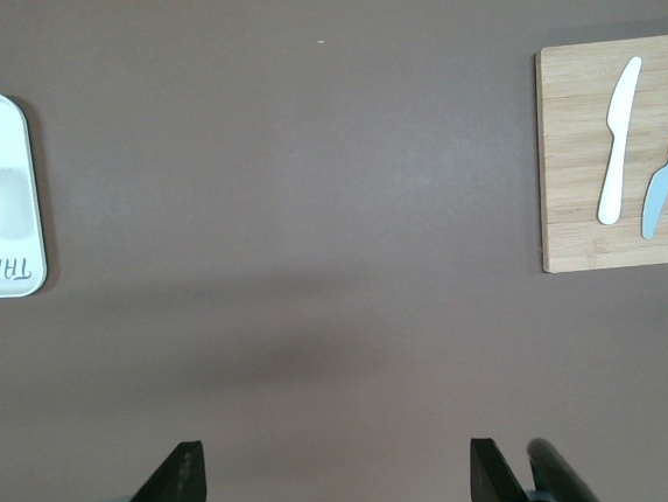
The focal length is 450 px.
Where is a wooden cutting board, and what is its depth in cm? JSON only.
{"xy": [577, 75], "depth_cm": 46.7}
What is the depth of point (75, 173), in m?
0.495
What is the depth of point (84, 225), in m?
0.503
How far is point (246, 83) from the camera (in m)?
0.481
